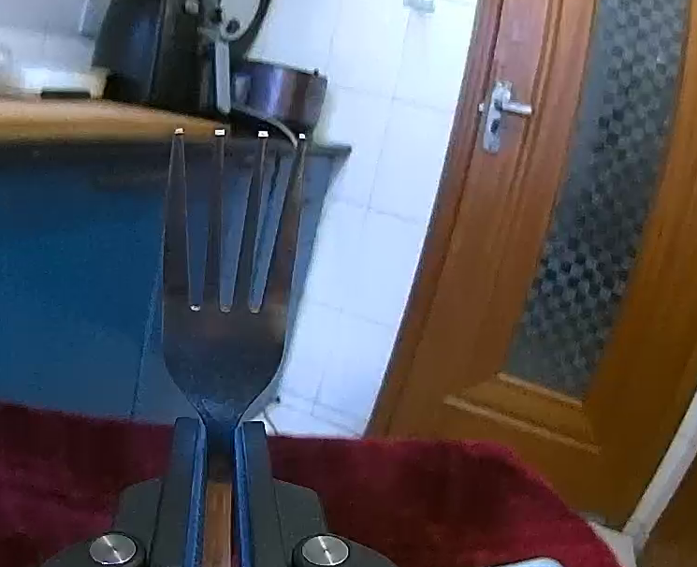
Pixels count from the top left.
i need the depth for point (623, 7)
(in inches) Roughly is fine. Answer in JSON.
Answer: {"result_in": 48}
How far does the camera sit from point (40, 471), in inches? Roughly is fine. Answer in JSON.
Answer: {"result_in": 13}
What depth would a depth sensor at the camera report for point (486, 96), in inches? Roughly is fine. Answer in JSON.
Answer: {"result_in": 54}
please estimate depth for point (467, 455)
(in inches) Roughly is fine. Answer in JSON.
Answer: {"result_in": 21}
Quick one: depth of point (43, 130), in inches? Roughly is fine. Answer in JSON.
Answer: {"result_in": 20}
Along the viewing direction, how far away is point (0, 422), in inches? Roughly is fine. Answer in JSON.
Answer: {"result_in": 14}
